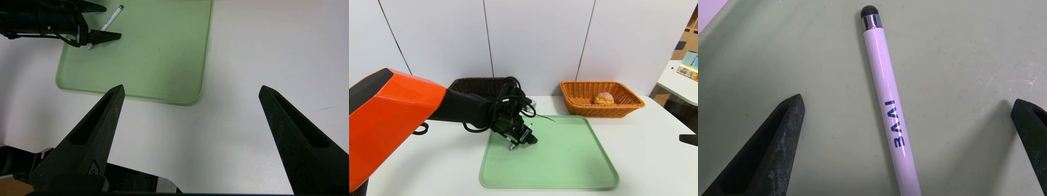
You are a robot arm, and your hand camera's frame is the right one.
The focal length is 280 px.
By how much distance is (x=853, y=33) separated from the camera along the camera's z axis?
5.14 inches

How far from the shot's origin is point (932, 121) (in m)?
0.128

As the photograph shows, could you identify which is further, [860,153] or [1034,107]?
[860,153]

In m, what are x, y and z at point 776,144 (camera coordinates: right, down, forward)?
(-0.031, 0.015, 0.092)

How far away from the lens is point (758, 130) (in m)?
0.098

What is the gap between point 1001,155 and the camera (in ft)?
0.414

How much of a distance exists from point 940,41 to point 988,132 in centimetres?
4.8

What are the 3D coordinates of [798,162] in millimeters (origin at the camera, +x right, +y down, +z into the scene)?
(-34, 30, 130)

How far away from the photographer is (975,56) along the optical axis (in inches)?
5.05

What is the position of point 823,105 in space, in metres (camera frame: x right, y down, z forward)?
(-0.022, 0.004, 0.130)

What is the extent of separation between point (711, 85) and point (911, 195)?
0.104 meters

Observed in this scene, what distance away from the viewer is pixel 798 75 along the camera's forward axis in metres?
0.131

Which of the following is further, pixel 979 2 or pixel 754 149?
pixel 979 2

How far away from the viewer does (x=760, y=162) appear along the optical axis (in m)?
0.088

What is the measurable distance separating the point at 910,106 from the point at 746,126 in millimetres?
76

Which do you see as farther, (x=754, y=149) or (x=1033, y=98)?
(x=1033, y=98)

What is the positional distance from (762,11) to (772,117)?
0.055m

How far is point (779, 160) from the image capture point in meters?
0.094

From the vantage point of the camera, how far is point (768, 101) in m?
0.131

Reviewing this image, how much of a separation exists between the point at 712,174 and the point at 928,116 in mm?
103

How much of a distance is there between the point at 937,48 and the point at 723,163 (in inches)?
4.41
